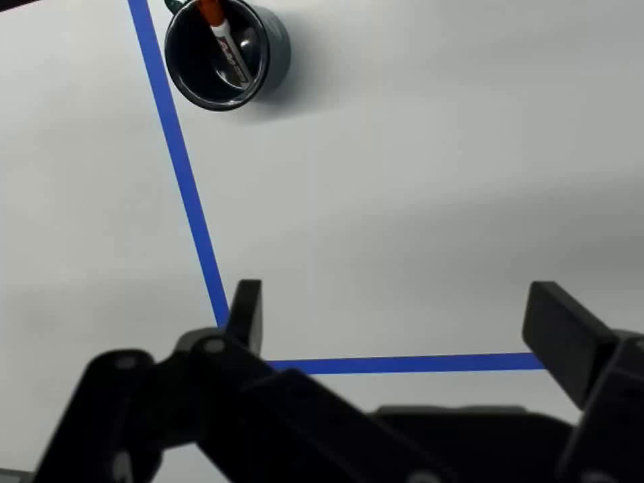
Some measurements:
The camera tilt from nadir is 24°.
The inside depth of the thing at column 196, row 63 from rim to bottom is 8.0 centimetres.
